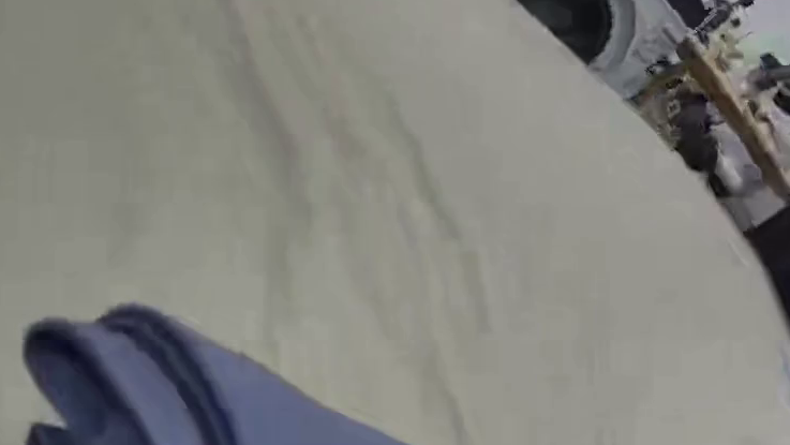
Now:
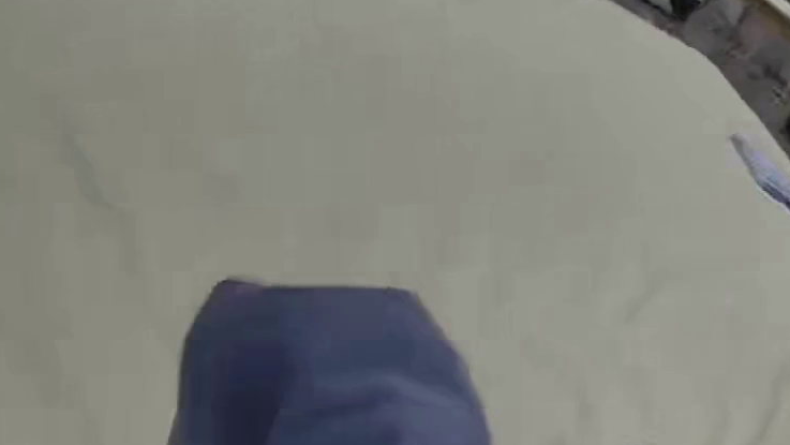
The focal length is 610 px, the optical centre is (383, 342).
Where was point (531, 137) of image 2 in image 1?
[672, 299]
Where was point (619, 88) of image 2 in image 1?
[712, 272]
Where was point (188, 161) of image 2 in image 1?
[497, 229]
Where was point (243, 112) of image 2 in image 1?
[522, 200]
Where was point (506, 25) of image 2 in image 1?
[649, 187]
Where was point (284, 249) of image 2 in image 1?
[560, 338]
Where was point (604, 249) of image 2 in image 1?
[710, 410]
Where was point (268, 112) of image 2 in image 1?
[536, 208]
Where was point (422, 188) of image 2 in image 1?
[623, 319]
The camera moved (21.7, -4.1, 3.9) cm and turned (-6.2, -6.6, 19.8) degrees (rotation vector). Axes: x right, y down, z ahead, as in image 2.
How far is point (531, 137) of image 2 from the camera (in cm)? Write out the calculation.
In image 1: (672, 299)
Lens distortion: too large to triangulate
Depth ≈ 57.1 cm
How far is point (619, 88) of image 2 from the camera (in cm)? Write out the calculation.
In image 1: (712, 272)
Lens distortion: too large to triangulate
Depth ≈ 77.3 cm
